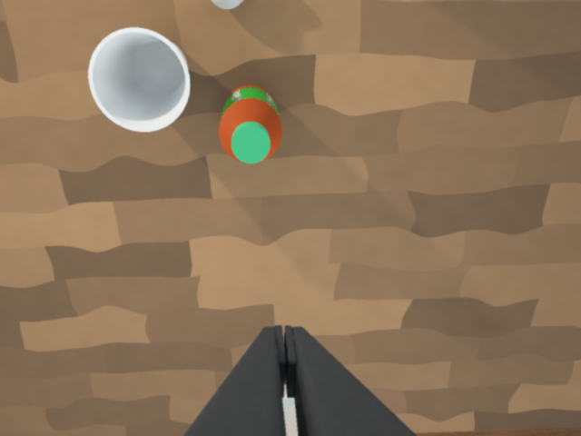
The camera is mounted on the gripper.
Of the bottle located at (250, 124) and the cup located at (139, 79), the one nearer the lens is the bottle.
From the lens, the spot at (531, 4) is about 451 mm away.
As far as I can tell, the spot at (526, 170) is 520 mm from the camera.
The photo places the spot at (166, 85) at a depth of 446 mm.
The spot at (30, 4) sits 409 mm from the camera.
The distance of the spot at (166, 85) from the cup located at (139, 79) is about 27 mm.
